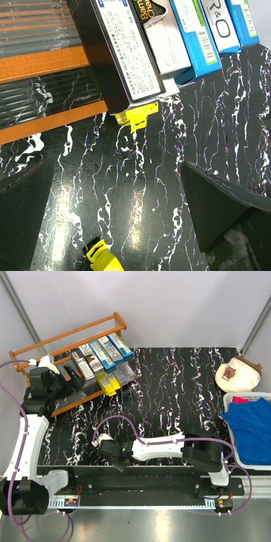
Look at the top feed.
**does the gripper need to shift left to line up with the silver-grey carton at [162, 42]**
no

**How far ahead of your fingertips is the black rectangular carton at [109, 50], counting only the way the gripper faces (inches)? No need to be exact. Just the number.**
4

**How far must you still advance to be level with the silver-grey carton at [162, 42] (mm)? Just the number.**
145

